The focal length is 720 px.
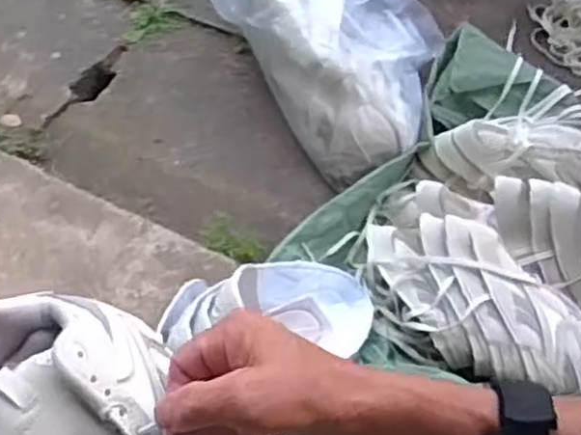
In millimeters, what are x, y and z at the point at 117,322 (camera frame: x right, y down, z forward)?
(-99, 59, 411)

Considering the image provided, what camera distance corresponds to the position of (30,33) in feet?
4.062

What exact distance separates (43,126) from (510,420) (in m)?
0.938

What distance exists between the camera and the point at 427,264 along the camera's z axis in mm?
860

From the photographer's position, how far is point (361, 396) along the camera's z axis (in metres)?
0.337

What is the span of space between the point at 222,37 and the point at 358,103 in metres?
0.353

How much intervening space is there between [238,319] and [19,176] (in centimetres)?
74.3

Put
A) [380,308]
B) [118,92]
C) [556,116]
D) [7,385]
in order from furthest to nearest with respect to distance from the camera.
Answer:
[118,92]
[556,116]
[380,308]
[7,385]

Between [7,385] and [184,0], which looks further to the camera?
[184,0]

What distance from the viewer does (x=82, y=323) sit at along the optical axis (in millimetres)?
390

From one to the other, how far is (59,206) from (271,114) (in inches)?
13.94

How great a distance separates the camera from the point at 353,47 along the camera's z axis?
3.574 ft

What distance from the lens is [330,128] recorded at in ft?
3.332

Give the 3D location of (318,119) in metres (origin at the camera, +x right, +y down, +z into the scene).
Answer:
(0.038, -0.140, 1.020)

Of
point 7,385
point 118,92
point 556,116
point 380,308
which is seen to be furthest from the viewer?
point 118,92

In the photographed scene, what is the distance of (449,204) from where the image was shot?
0.914 metres

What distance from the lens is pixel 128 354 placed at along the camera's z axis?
394 mm

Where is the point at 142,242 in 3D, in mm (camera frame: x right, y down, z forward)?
(-200, 33, 966)

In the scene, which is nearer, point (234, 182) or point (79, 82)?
point (234, 182)

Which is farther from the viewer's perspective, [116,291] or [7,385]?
[116,291]

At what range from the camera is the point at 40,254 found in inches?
37.18

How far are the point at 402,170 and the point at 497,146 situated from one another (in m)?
0.137

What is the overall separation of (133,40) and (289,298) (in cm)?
61.1
